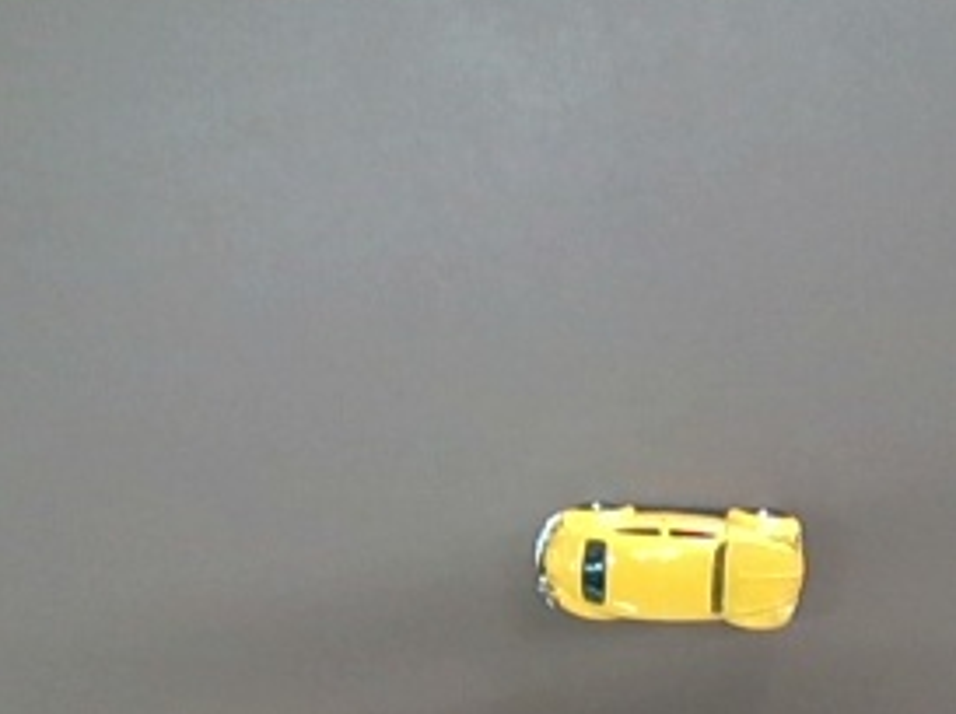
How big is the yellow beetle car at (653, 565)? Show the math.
Real size ≈ 10.9 cm
Edge pixels: (536, 562), (802, 570)
Size in the image = √((802 - 536)² + (570 - 562)²) = 266 px
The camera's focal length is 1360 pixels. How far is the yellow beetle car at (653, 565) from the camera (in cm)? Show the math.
Distance from the camera = focal length · real size / size in the image = 1360 · 10.9 / 266 = 55.7 cm
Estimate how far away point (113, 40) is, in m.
0.552
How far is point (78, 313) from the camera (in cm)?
56.8
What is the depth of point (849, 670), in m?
0.585
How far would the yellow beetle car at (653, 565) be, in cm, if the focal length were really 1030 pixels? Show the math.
Distance from the camera = focal length · real size / size in the image = 1030 · 10.9 / 266 = 42.2 cm
